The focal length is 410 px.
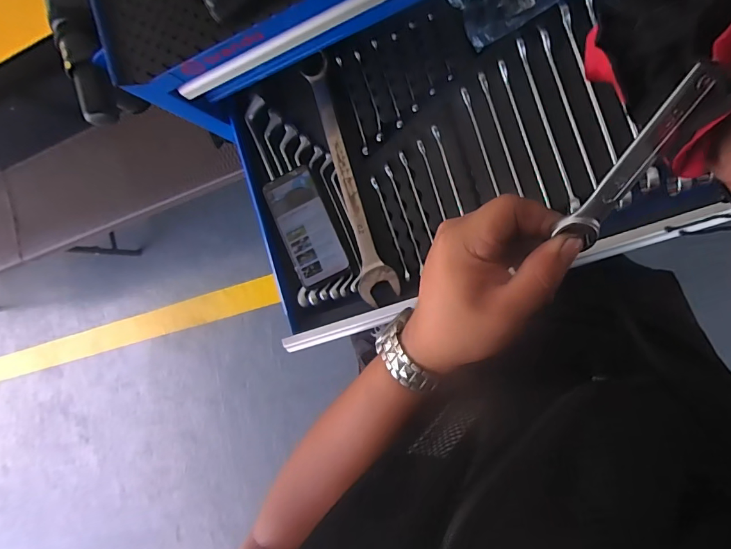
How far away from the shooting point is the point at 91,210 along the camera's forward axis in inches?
54.51

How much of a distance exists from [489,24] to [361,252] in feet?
1.07

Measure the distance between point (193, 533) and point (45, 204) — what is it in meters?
1.35

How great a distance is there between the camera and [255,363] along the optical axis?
5.119ft

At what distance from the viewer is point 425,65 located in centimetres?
53.8

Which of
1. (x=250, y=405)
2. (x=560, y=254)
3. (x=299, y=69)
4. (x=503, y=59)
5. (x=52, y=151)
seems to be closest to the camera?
(x=560, y=254)

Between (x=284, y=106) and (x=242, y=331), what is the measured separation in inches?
43.08

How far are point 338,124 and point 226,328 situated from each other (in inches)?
46.44

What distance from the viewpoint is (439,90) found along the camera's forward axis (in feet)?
1.74

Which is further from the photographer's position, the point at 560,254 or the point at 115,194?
the point at 115,194

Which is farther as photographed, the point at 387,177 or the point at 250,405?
the point at 250,405

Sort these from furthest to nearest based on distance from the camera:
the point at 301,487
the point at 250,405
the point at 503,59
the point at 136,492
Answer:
1. the point at 136,492
2. the point at 250,405
3. the point at 503,59
4. the point at 301,487

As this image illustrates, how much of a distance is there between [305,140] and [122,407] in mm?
1739

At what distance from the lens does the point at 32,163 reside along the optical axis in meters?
1.26

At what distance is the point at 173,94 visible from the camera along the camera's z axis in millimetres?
524

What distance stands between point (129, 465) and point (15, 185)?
119.3cm

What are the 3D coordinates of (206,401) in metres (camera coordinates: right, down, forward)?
(-0.615, 0.495, 1.670)

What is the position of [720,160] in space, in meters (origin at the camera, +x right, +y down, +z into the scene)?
(0.180, -0.058, 0.195)

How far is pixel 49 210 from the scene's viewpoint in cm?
133.0

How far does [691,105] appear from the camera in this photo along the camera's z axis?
17.1 centimetres

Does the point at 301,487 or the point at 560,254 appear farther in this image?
the point at 301,487

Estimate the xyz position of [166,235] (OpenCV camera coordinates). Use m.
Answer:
(-0.756, -0.153, 1.652)

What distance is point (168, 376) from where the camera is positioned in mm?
1725
